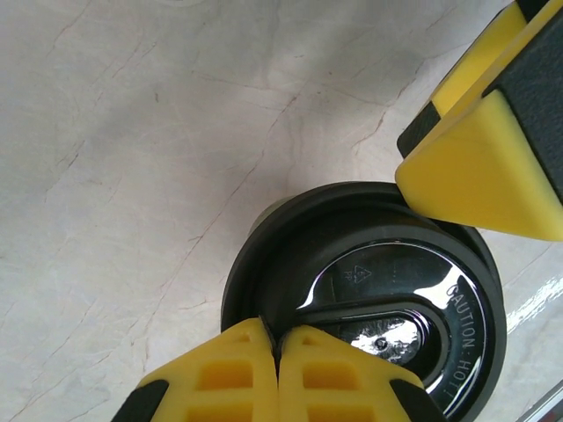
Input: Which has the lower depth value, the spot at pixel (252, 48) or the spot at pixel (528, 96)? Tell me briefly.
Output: the spot at pixel (528, 96)
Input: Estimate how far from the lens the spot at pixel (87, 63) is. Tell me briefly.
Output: About 18.0 centimeters from the camera.
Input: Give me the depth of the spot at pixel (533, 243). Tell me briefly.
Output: The depth is 23.5 centimeters.
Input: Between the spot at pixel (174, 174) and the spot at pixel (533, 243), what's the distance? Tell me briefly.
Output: I get 24.1 centimeters.
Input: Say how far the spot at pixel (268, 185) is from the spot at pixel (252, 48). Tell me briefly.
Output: They're about 7.7 centimeters apart.
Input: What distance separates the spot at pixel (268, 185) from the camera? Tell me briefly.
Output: Looks like 20.3 centimeters.
